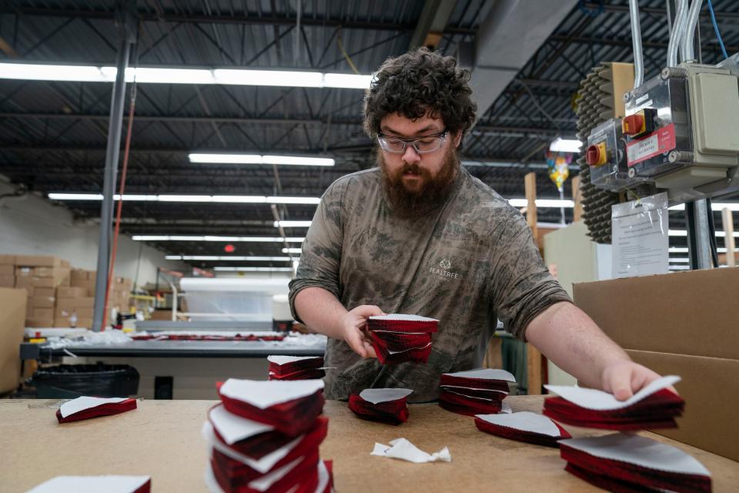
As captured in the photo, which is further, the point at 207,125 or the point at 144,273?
the point at 144,273

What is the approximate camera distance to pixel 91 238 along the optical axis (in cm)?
1472

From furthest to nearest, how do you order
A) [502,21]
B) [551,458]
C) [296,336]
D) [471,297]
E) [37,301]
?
[37,301] > [502,21] > [296,336] > [471,297] > [551,458]

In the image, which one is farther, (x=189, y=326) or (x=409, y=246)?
(x=189, y=326)

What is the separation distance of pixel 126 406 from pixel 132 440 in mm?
247

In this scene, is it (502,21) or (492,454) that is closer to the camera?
(492,454)

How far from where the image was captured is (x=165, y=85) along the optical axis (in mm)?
7379

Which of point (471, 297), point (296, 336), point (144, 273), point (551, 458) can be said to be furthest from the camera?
point (144, 273)

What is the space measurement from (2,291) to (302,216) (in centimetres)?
1151

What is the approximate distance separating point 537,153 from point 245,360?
8.55 meters

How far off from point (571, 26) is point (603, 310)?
630 cm

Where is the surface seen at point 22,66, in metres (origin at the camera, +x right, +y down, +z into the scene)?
(-3.31, -1.72, 4.54)

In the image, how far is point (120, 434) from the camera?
3.09 ft

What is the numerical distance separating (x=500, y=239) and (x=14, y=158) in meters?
11.8

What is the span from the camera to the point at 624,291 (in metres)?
1.05

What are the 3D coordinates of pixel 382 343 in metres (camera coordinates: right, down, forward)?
(0.03, 0.18, 0.89)

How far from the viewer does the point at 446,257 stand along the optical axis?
4.29 feet

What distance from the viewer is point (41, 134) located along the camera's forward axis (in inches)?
356

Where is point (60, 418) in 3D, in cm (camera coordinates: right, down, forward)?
(-67, 37, 103)

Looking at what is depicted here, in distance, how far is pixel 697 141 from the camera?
1002mm

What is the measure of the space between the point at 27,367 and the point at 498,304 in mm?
5554

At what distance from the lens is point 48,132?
9.00 meters

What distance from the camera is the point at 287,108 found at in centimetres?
810
